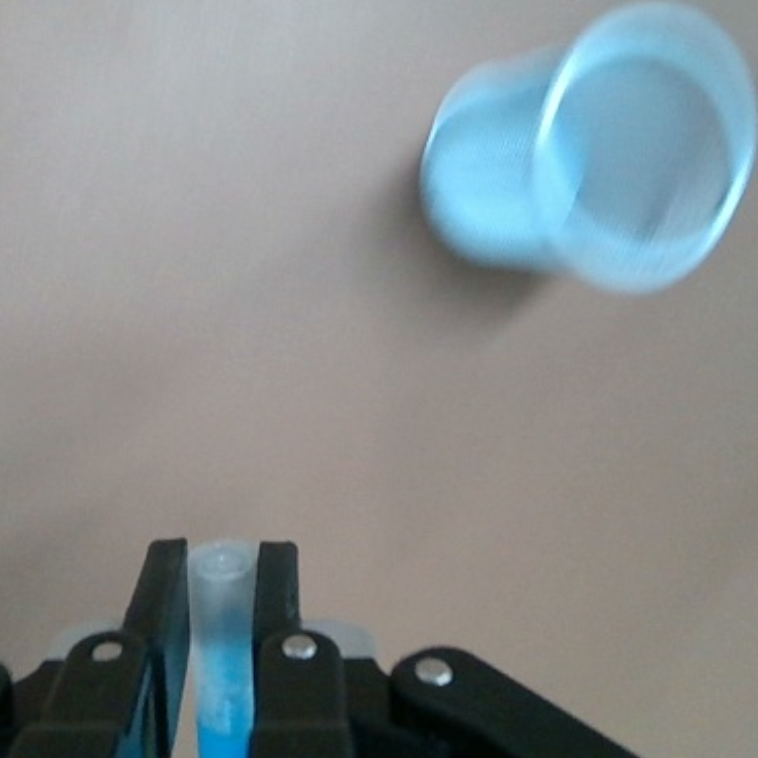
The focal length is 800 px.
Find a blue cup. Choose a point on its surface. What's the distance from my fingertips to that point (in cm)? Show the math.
Where the fingertips would meet: at (222, 584), depth ≈ 16.4 cm
Blue cup: at (600, 178), depth ≈ 35.4 cm
Ahead = object depth - fingertip depth = 35.4 - 16.4 = 19.0 cm
Right of the fingertips ≈ 15.6 cm
Down from the fingertips ≈ -11.1 cm
Straight-line distance = sqrt(ahead^2 + right^2 + down^2) = sqrt(19.0^2 + 15.6^2 + (-11.1)^2) = 27.0 cm
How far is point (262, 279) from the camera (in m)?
0.351
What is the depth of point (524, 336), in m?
0.383
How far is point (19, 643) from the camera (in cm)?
33.9
